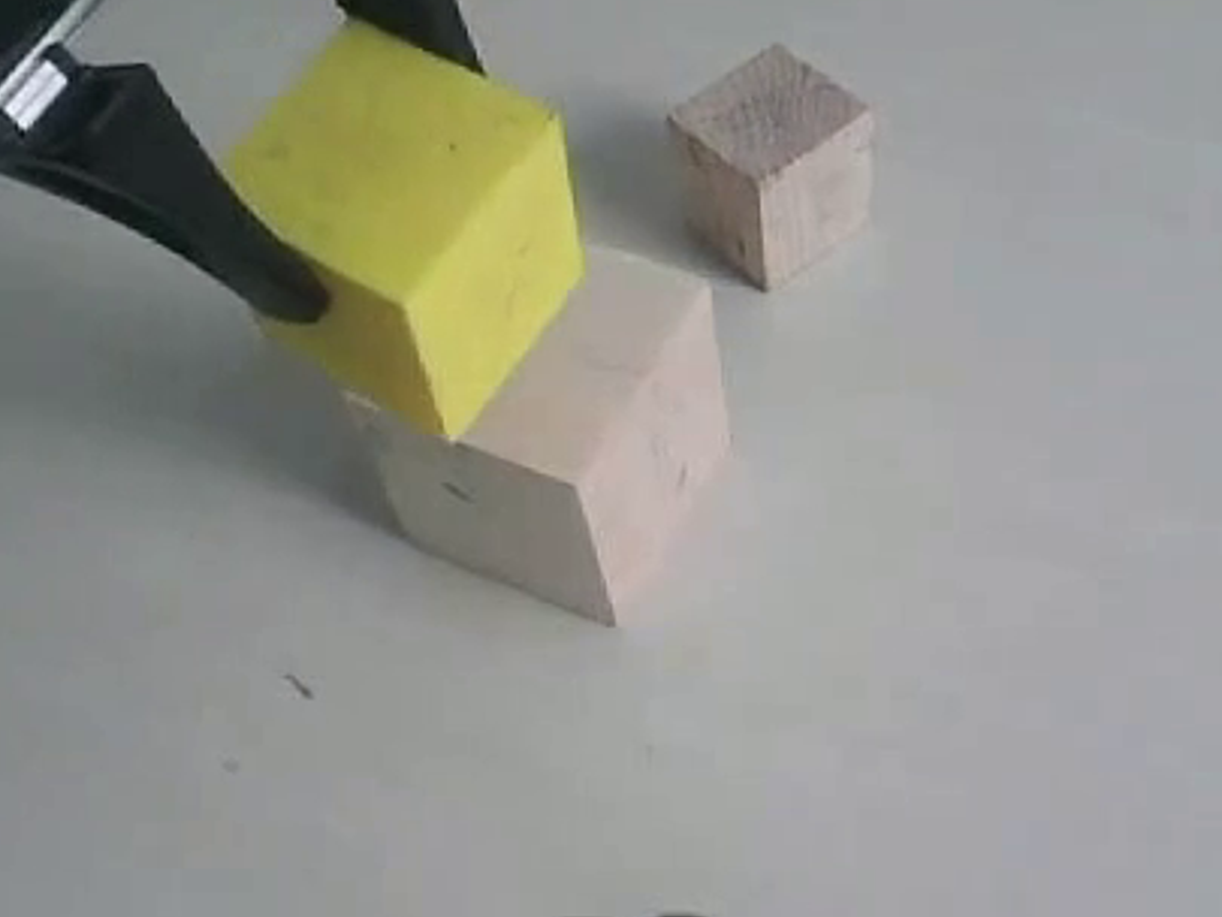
Operator: If depth is the z coordinate along the optical axis, pointing away from the lens, is the depth of the small wood cube @ [773, 140] lower than that of the yellow cube @ [417, 179]?
Robot: no
Operator: Pulled directly away from the camera, would the yellow cube @ [417, 179] lead the way ahead of the small wood cube @ [773, 140]?
Robot: no
Operator: Does moving the yellow cube @ [417, 179] leftward, as the camera sees it, eat into the gap between it and the small wood cube @ [773, 140]?
Robot: no
Operator: If a caption for this image read 'the yellow cube @ [417, 179] is on the right, the small wood cube @ [773, 140] is on the left', would the caption contain an error?
Robot: yes
